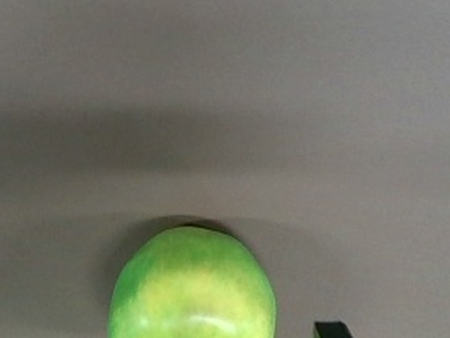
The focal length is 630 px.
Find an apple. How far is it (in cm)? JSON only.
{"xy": [193, 298], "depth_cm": 27.3}
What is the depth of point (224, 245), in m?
0.30
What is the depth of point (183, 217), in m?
0.32
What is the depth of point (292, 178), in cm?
30.8
